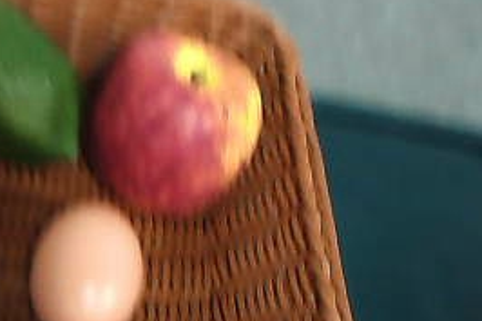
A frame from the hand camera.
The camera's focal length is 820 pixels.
**Question:** Which way should the camera pan to push the egg @ (87, 274) further from the centre of the view, right or left?
**Answer:** right

**Question:** If you edit the photo so the apple and the egg @ (87, 274) trade places, would the apple then be on the left or right of the egg @ (87, 274)?
**Answer:** left

